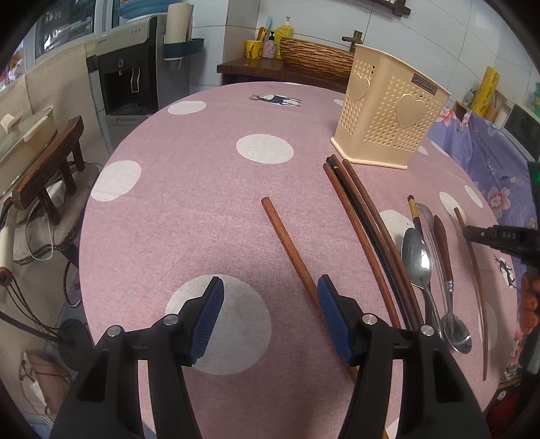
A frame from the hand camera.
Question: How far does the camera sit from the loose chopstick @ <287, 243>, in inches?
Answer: About 6.3 inches.

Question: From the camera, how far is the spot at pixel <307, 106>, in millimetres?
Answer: It's about 368 millimetres away.

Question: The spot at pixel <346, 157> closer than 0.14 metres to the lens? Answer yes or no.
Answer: No.

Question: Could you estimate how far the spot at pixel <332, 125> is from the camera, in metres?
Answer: It's about 0.322 metres away.

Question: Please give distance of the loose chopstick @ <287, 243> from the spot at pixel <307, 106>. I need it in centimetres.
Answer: ~33.8 centimetres

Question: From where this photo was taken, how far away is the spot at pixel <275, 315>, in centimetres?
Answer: 12.9 centimetres or so.

